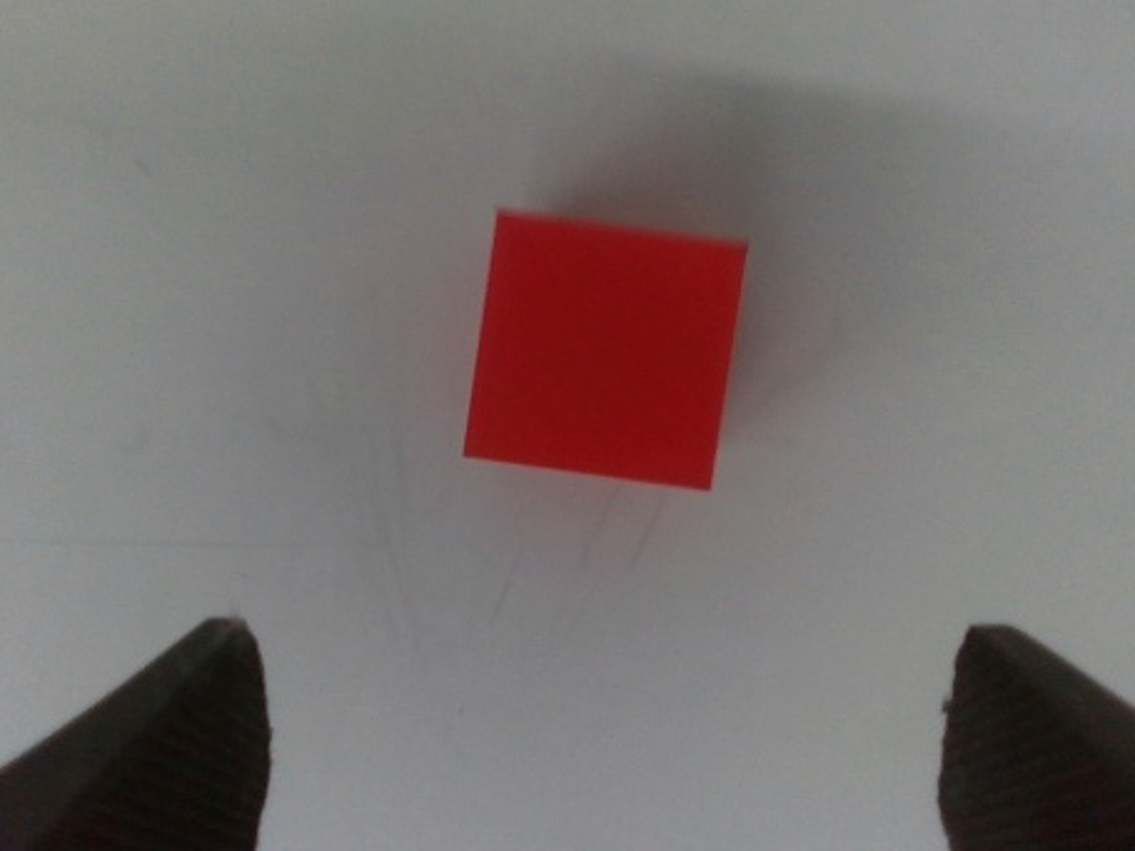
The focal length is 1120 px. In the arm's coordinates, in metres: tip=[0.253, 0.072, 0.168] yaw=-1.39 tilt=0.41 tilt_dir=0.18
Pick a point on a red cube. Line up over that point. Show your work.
Red cube: at (609, 298)
Going straight down, the gripper lands at: (573, 577)
Error right in the picture ≈ 0.007 m
Error up in the picture ≈ 0.059 m
Picture right, in the arm's axes = (cos(yaw), sin(yaw)) = (cos(-1.39), sin(-1.39)) = (0.180, -0.984)
Picture up, in the arm's axes = (-sin(yaw), cos(yaw)) = (0.984, 0.180)
Move = error right · picture right + error up · picture up = 0.007 · (0.180, -0.984) + 0.059 · (0.984, 0.180) = (0.059, 0.004) m
Target = tip + move = (0.253, 0.072) + (0.059, 0.004) = (0.312, 0.076) m
Length of the move = √(0.059² + 0.004²) = 0.059 m
Lined up already (within 0.02 m)? 0.059 ≥ 0.02, so no
